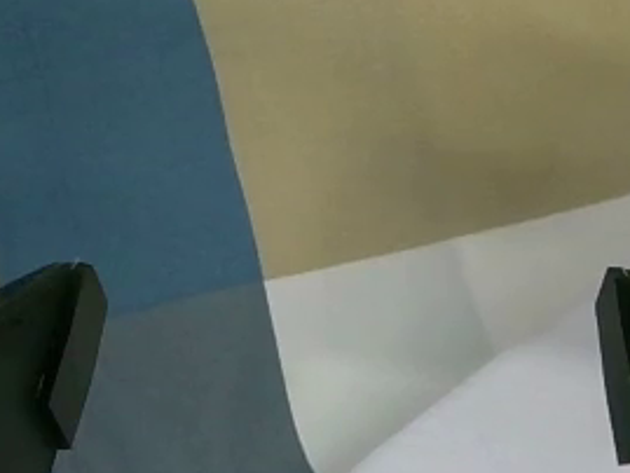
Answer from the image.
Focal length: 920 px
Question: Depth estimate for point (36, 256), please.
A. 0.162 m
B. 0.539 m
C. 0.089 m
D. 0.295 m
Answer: D.

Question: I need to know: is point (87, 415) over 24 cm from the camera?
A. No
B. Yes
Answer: B.

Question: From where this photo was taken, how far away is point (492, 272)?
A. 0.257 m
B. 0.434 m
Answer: A.

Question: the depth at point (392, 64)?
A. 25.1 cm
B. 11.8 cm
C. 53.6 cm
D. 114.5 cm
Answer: A.

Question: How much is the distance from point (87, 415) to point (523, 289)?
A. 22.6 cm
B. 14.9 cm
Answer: B.

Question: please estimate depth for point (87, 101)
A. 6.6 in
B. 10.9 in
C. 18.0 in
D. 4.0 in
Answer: B.

